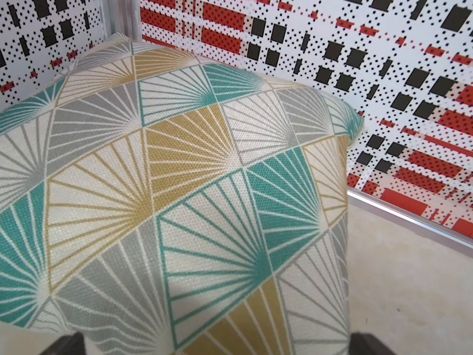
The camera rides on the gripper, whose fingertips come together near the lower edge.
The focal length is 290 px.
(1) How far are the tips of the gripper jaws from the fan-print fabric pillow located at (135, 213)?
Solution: 10.6cm
